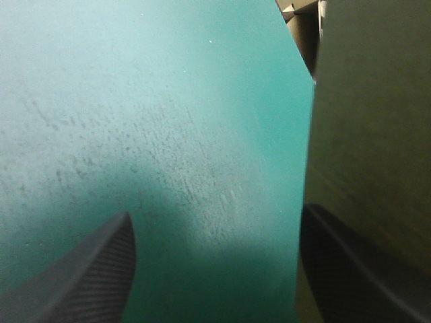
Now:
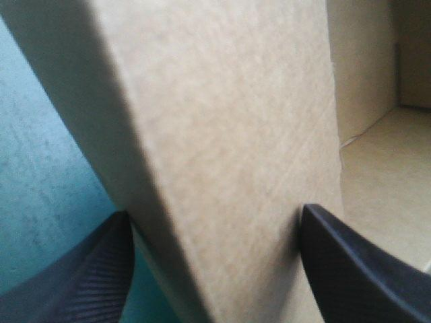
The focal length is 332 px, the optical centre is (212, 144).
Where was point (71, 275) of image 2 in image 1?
on the gripper
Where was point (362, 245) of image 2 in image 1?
on the gripper
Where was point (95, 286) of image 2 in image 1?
on the gripper
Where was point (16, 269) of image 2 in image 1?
out of view
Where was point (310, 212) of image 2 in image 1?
on the gripper
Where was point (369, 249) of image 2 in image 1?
on the gripper
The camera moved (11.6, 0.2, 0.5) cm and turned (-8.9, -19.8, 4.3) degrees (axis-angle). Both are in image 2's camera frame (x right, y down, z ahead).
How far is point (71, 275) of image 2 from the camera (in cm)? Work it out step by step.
In image 1: it moves with the camera, so can't triangulate
Depth by eye ≈ 7.8 cm
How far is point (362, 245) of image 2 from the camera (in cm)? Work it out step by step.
In image 1: it moves with the camera, so can't triangulate
Depth by eye ≈ 8.8 cm
